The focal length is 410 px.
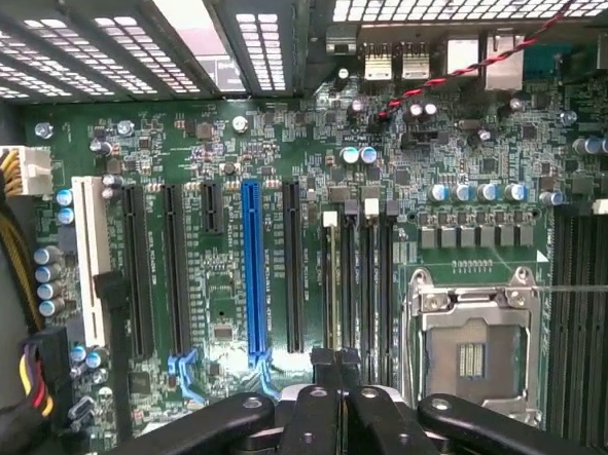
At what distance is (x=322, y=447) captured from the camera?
79mm

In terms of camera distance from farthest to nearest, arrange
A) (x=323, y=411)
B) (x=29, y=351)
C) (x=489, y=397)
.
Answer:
(x=489, y=397) → (x=29, y=351) → (x=323, y=411)

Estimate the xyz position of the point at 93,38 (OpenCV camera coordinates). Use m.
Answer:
(-0.066, -0.059, 0.128)

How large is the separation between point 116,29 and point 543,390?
0.264 metres

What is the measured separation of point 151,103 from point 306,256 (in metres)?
0.112

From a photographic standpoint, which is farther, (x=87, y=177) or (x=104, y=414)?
(x=104, y=414)

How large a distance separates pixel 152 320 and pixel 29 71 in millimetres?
129

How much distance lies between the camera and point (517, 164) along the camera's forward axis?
0.214 metres

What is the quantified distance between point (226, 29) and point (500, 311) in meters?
0.189

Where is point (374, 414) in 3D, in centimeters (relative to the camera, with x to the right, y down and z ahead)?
(1.7, 4.5, 9.5)

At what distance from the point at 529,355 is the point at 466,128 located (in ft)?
0.424

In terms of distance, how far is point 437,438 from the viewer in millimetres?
92

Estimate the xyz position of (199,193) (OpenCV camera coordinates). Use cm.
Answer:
(-5.5, -1.8, 21.3)

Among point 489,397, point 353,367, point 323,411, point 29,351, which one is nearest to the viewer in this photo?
point 323,411

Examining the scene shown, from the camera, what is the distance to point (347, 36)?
0.180 meters

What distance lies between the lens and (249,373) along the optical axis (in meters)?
0.220

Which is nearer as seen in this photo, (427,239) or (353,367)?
(353,367)

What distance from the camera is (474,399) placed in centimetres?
22.0

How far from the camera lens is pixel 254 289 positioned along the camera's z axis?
0.208m

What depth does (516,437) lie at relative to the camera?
0.084 metres

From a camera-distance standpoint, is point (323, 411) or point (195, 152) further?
point (195, 152)

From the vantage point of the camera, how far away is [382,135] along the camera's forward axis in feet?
0.694

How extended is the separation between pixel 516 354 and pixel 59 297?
0.251m
